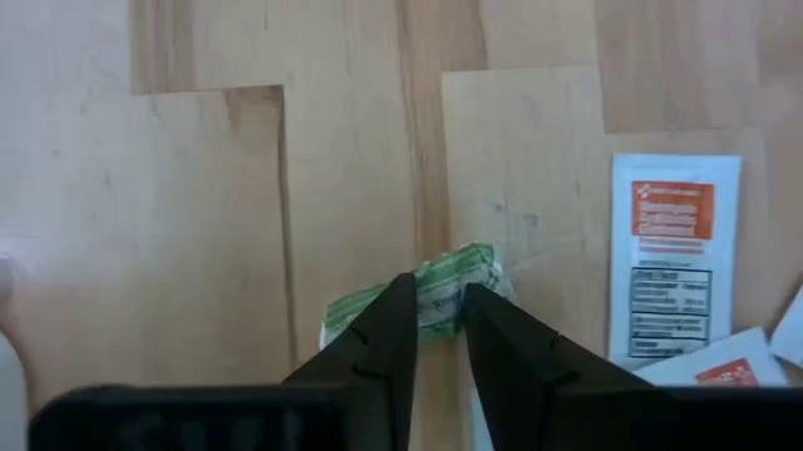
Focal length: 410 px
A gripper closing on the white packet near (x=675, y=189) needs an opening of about 0.03 m.
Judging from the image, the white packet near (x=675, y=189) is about 0.05 m long.
